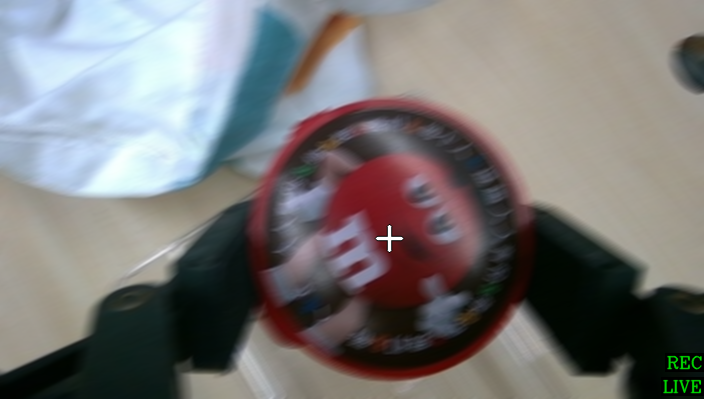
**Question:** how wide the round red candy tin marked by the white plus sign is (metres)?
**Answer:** 0.061 m

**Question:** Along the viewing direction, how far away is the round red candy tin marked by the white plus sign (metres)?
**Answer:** 0.078 m

